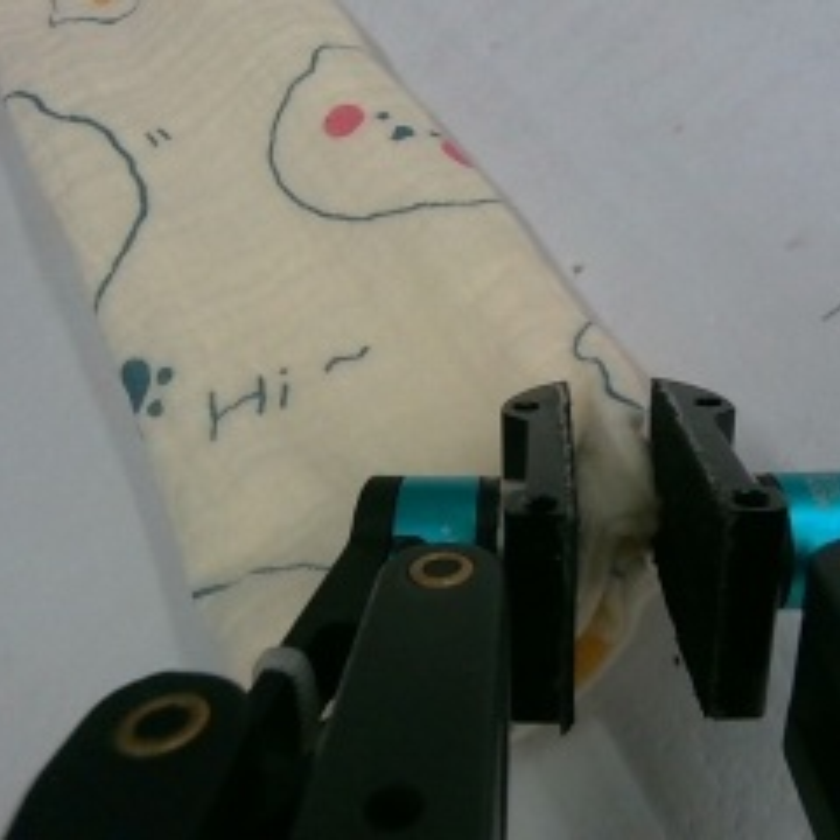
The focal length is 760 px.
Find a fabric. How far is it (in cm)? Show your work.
Pixel: (327, 295)
Endpoints: (130, 400), (529, 239)
Size in the image = sqrt((529 - 130)^2 + (400 - 239)^2) = 430 px
Real size: about 7.0 cm
Distance from the camera = focal length * real size / size in the image = 760 * 7.0 / 430 = 12.4 cm
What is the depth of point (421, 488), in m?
0.082
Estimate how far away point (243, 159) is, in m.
0.154
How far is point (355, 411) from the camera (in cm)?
11.1
